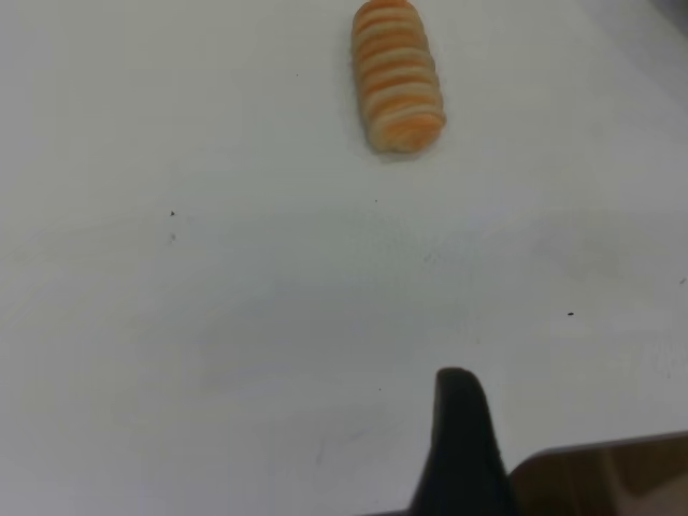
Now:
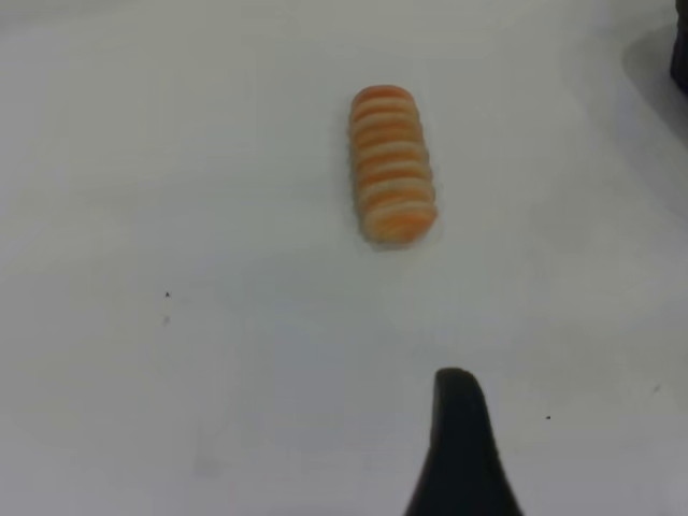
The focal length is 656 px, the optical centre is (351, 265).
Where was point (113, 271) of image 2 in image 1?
[117, 193]
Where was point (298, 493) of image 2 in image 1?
[314, 398]
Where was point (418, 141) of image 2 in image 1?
[423, 49]
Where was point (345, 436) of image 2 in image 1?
[360, 342]
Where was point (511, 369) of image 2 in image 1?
[529, 271]
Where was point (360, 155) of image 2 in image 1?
[363, 66]
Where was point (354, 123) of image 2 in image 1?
[355, 37]
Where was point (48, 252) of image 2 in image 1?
[51, 177]
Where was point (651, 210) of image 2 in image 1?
[668, 111]
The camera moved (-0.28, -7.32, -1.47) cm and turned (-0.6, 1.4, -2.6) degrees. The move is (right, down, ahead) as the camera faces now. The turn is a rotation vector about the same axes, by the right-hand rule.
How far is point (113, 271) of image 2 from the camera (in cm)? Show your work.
In image 1: (117, 193)
Lens distortion: small
Corrected for the turn = (117, 193) rotated by (0.6, -1.4, 2.6) degrees = (102, 174)
Disparity in y = 174 − 271 = -97 px
Pixels from centre = 174 − 265 = -91 px
Depth = (focal length × move down − pixels from centre × move ahead) ÷ disparity = (656 × (-7.32) − (-91) × (-1.47)) ÷ (-97) = (-4801.92 − 133.77) ÷ (-97) = -4935.69 ÷ (-97) = 50.9 cm
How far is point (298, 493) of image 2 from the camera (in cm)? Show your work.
In image 1: (314, 398)
Lens distortion: small
Corrected for the turn = (314, 398) rotated by (0.6, -1.4, 2.6) degrees = (292, 389)
Disparity in y = 389 − 493 = -104 px
Pixels from centre = 389 − 265 = 124 px
Depth = (focal length × move down − pixels from centre × move ahead) ÷ disparity = (656 × (-7.32) − 124 × (-1.47)) ÷ (-104) = (-4801.92 − (-182.28)) ÷ (-104) = -4619.64 ÷ (-104) = 44.4 cm
